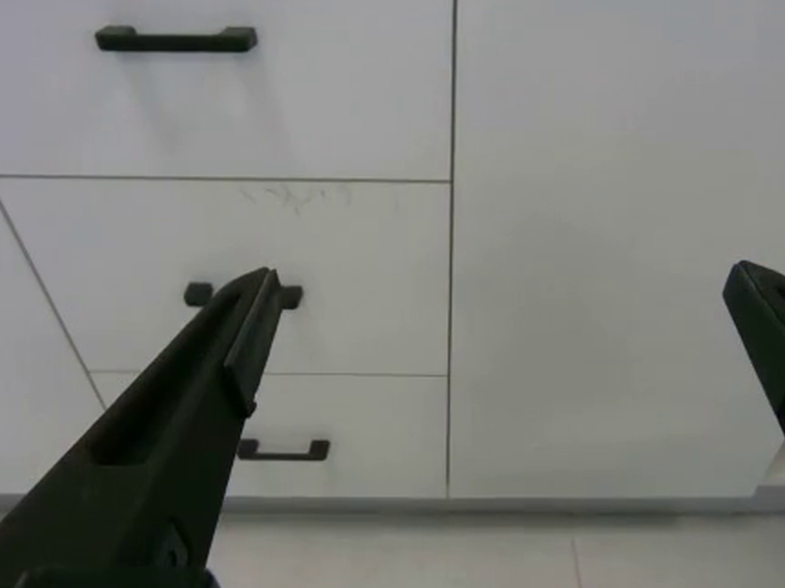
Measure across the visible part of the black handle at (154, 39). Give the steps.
Actual span ≈ 10.6 cm
Edges: (95, 39), (255, 39)
Apparent span = 255 − 95 = 160 px
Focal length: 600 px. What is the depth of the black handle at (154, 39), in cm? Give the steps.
Distance from the camera = focal length × actual span ÷ apparent span = 600 × 10.6 ÷ 160 = 39.8 cm
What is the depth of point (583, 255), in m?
0.53
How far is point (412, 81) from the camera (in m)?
0.43
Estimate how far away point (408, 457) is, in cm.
70.0
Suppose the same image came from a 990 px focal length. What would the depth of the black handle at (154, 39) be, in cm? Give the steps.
Distance from the camera = focal length × actual span ÷ apparent span = 990 × 10.6 ÷ 160 = 65.6 cm
